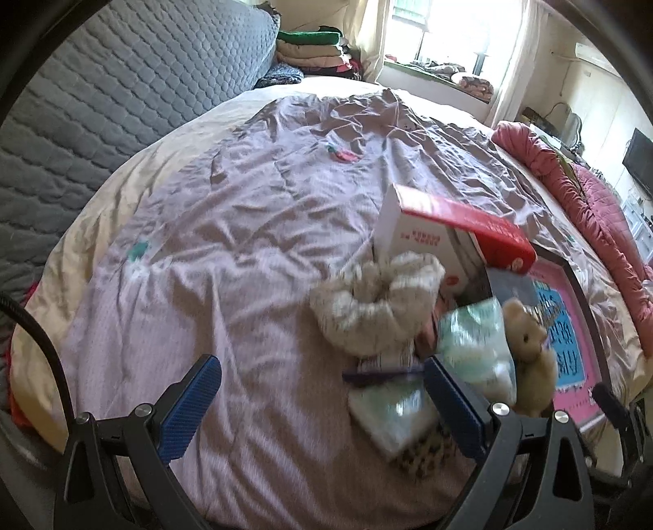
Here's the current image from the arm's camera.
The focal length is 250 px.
Find the depth of the spot at <192, 326>.
A) 37.4 centimeters B) 18.7 centimeters
B
Find the depth of the spot at <134, 165>.
A) 8.8 centimeters B) 16.8 centimeters C) 32.1 centimeters D) 61.3 centimeters
C
Find the depth of the spot at <232, 197>.
A) 7.5 centimeters B) 29.1 centimeters C) 14.8 centimeters
B
Find the depth of the spot at <129, 200>.
A) 76.7 centimeters B) 131.6 centimeters C) 44.7 centimeters D) 26.1 centimeters
D
Find the depth of the spot at <365, 235>.
A) 65.2 centimeters B) 19.3 centimeters C) 43.5 centimeters D) 29.0 centimeters
D
Find the depth of the spot at <412, 113>.
A) 128.1 centimeters B) 29.9 centimeters C) 265.3 centimeters D) 61.9 centimeters
D
How far does the spot at <331, 316> lie from the point of view of this shot?
A) 18.1 centimeters B) 12.7 centimeters
A
Can you estimate how far the spot at <192, 326> is from the spot at <412, 113>?
A) 154.3 centimeters B) 81.8 centimeters
B
